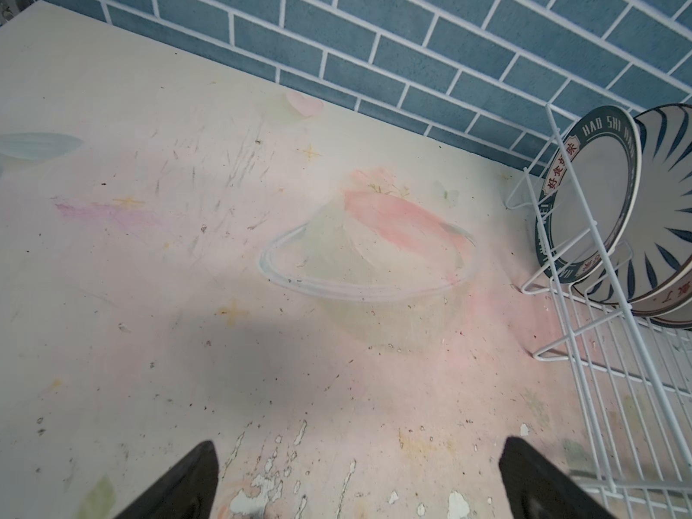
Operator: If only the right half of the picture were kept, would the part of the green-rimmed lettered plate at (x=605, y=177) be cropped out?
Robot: No
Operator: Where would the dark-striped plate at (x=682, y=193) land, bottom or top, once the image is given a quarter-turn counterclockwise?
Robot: Top
